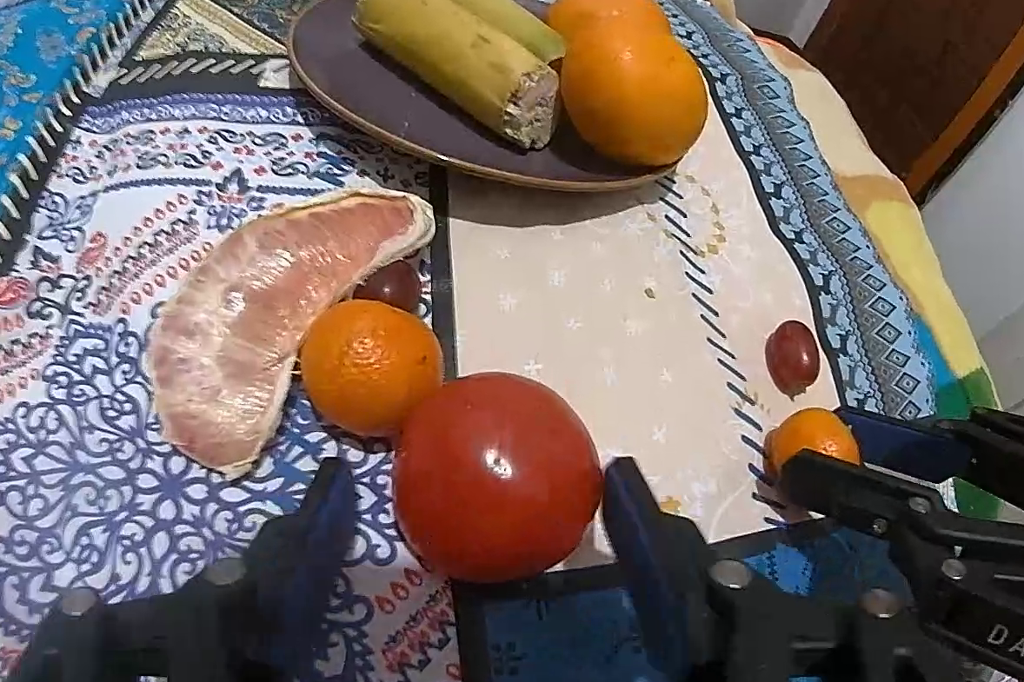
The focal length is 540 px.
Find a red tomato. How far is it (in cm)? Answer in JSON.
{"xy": [496, 468], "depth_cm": 10.5}
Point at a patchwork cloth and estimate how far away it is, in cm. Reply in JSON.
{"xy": [515, 276], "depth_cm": 18.3}
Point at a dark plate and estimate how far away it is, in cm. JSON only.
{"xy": [361, 83], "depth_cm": 20.6}
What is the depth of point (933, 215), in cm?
95.5
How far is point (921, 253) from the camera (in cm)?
27.5
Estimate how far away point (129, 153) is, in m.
0.175
